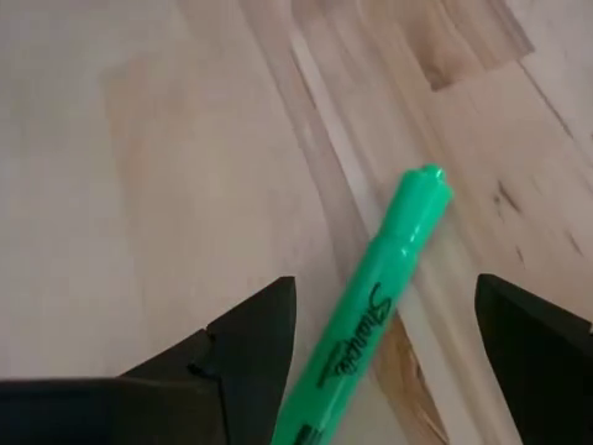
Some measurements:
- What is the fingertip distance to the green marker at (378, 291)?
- 11 millimeters
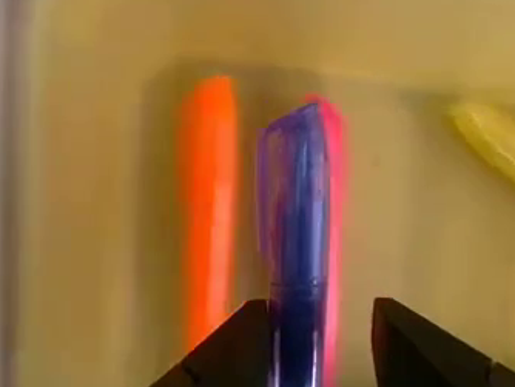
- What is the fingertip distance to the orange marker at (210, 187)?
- 51 millimeters
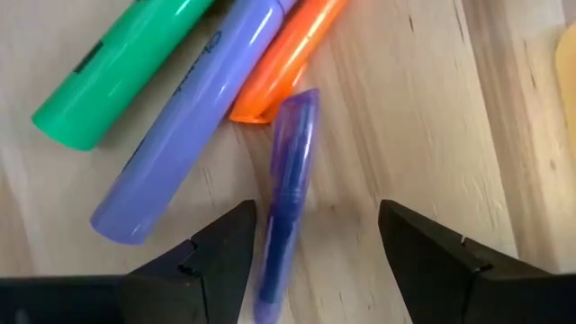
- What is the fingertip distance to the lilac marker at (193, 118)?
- 55 millimeters
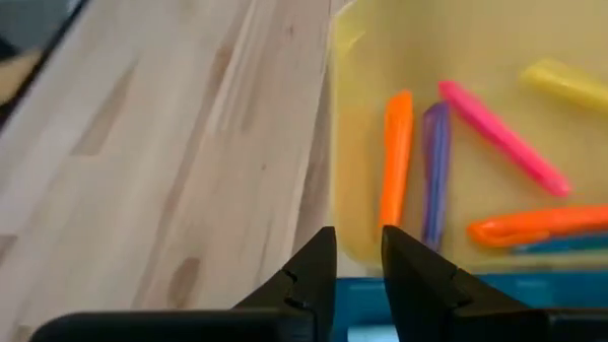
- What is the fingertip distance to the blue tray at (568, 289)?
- 105 millimeters
